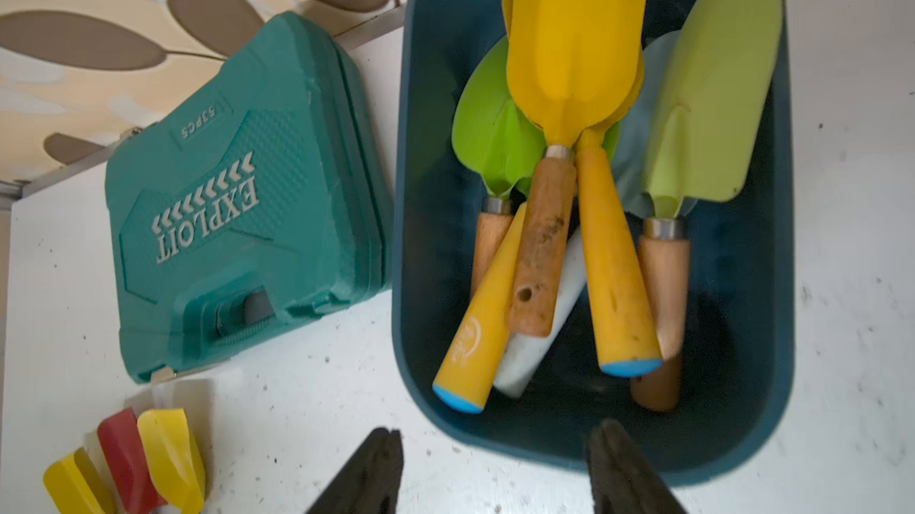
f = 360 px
Horizontal alignment with the storage box located at [744, 290] requires moving which way, left or right?
right
how much further does the gripper need to advance to be level with the storage box located at [744, 290]
2.6 in
